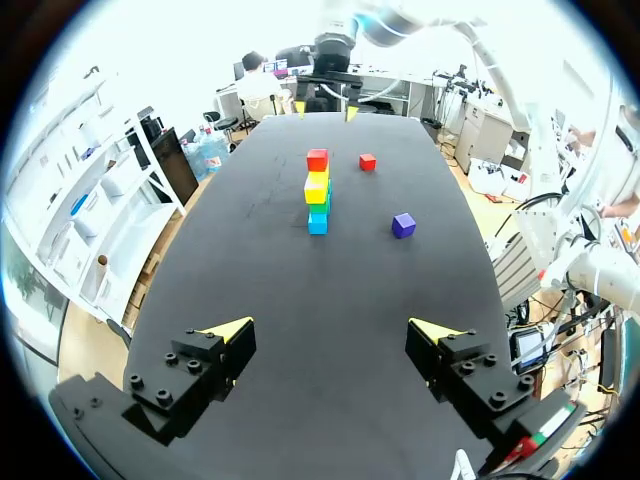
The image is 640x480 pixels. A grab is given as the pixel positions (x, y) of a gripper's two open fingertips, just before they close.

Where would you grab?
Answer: [[295, 185], [338, 188]]

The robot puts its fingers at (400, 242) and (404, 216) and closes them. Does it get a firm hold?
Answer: Yes

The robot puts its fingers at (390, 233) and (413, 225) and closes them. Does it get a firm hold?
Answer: Yes

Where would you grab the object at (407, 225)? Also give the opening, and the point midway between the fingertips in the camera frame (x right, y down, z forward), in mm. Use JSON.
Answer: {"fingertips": [[386, 219], [408, 244]], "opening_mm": 67, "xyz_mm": [122, -24, 369]}

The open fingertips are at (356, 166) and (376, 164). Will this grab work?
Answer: Yes

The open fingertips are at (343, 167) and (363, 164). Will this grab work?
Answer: No

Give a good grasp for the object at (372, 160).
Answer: [[354, 164], [378, 163]]

